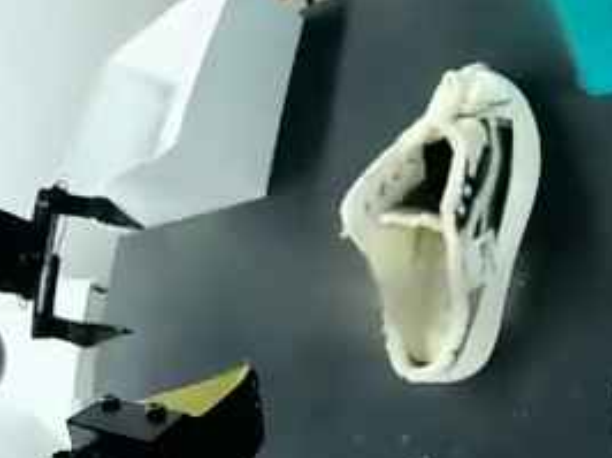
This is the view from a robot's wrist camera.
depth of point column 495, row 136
That's 34.0 cm.
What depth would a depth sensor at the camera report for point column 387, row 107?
About 50.4 cm.
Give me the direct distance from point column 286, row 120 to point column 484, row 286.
They're about 37.2 cm apart.
